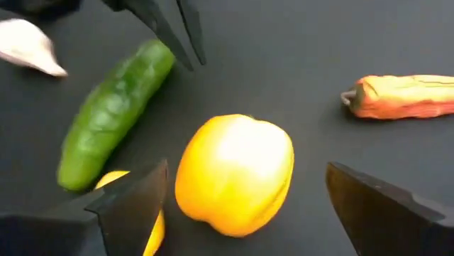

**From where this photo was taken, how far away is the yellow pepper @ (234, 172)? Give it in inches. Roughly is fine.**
From the lens, the yellow pepper @ (234, 172) is about 5 inches away.

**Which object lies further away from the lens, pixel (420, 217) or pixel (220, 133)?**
Looking at pixel (420, 217) and pixel (220, 133), the one further back is pixel (220, 133).

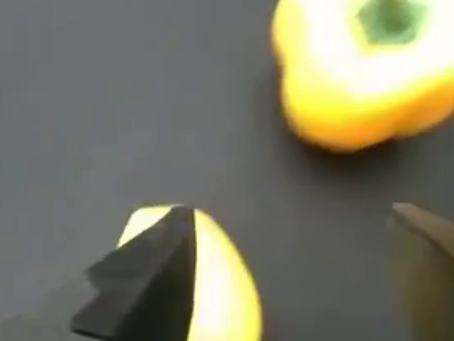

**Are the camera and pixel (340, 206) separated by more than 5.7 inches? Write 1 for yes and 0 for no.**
1

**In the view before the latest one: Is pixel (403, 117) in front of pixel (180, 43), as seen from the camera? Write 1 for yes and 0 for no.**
0

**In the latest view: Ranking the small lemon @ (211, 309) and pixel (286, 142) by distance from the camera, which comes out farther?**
Between the small lemon @ (211, 309) and pixel (286, 142), the more distant from the lens is pixel (286, 142).

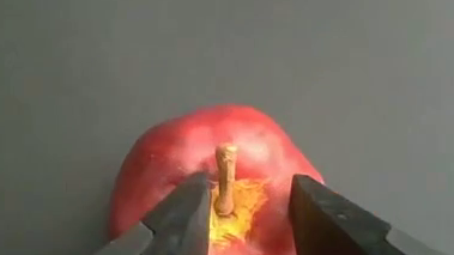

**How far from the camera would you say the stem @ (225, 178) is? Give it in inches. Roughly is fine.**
The estimated depth of the stem @ (225, 178) from the camera is 4 inches.

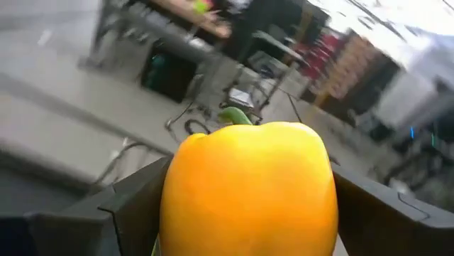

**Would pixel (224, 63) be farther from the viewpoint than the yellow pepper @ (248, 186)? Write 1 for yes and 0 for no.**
1

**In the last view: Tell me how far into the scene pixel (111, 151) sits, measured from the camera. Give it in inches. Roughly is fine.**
The estimated depth of pixel (111, 151) from the camera is 61 inches.

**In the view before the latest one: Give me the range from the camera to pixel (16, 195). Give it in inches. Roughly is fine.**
The z-distance from the camera to pixel (16, 195) is 7 inches.

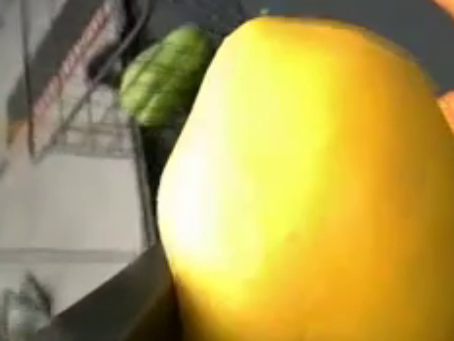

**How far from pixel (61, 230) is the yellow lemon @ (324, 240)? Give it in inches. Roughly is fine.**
From the yellow lemon @ (324, 240) to pixel (61, 230) it is 120 inches.

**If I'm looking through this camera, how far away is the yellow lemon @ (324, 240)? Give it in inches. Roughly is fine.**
The range from the camera to the yellow lemon @ (324, 240) is 3 inches.

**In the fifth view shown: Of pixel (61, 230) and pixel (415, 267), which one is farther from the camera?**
Of pixel (415, 267) and pixel (61, 230), the camera is farther from pixel (61, 230).

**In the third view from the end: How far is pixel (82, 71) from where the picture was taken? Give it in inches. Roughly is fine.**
The camera sees pixel (82, 71) at a depth of 8 inches.

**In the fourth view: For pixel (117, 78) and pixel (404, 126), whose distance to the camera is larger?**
Comparing pixel (404, 126) and pixel (117, 78), the more distant object is pixel (404, 126).

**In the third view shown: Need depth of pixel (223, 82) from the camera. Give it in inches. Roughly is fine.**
Pixel (223, 82) is at a depth of 8 inches.

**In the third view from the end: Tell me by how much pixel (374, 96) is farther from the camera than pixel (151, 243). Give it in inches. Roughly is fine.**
The additional distance from the camera to pixel (374, 96), beyond pixel (151, 243), is 6 inches.

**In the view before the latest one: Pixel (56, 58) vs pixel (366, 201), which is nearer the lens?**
Between pixel (56, 58) and pixel (366, 201), the one more in the foreground is pixel (366, 201).

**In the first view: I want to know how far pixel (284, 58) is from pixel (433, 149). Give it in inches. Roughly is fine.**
As the crow flies, pixel (284, 58) to pixel (433, 149) is 6 inches.

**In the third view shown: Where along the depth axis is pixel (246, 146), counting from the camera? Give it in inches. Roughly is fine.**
The camera sees pixel (246, 146) at a depth of 4 inches.

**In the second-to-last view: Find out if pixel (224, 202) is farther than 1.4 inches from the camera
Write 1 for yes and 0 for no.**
1

